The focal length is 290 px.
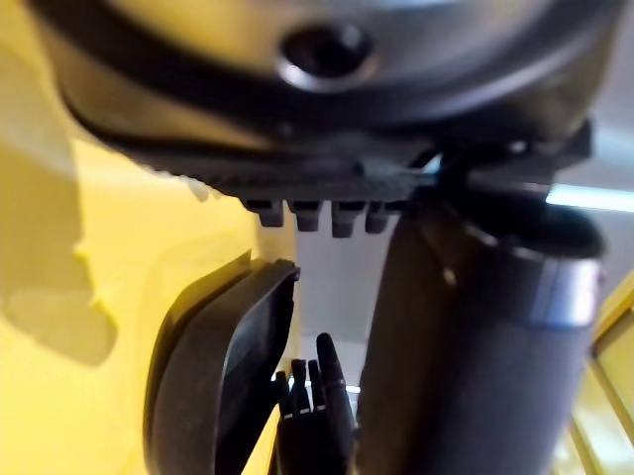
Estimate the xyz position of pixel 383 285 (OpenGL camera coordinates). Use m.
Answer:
(0.012, -0.008, -0.068)

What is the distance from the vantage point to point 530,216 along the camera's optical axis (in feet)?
0.17

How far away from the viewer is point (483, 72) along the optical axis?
1.67 inches

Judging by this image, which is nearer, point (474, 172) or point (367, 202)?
point (474, 172)

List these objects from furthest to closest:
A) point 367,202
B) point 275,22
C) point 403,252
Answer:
point 367,202
point 403,252
point 275,22

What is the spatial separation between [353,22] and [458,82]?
1.7 cm

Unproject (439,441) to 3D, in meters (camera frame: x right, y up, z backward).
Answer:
(0.019, -0.033, -0.051)

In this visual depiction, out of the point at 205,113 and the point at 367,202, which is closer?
the point at 205,113

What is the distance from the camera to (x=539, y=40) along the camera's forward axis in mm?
40

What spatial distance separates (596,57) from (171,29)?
6.1 centimetres

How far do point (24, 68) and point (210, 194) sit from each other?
11.2 cm

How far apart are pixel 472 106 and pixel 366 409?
70mm

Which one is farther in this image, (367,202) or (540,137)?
(367,202)

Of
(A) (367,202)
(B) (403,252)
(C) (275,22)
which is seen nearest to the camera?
(C) (275,22)

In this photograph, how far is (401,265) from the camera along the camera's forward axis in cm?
6.1

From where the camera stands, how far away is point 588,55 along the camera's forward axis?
42 millimetres

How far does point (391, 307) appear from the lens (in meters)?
0.06

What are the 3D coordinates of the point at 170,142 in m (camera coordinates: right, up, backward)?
(-0.029, 0.019, -0.053)

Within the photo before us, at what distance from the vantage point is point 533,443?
4.8 cm

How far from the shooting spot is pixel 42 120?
93mm

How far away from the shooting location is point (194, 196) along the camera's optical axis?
0.18m
